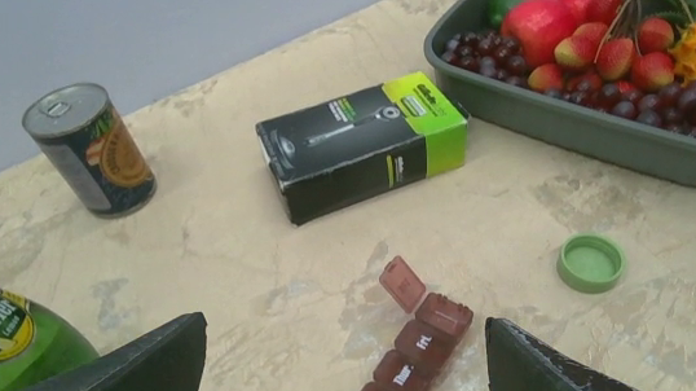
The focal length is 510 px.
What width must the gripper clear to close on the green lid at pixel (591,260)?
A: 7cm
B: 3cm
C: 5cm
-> C
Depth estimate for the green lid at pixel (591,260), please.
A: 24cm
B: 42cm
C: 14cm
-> B
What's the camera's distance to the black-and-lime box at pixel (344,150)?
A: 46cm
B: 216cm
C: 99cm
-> A
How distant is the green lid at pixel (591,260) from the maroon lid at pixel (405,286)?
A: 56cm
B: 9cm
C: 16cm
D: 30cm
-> C
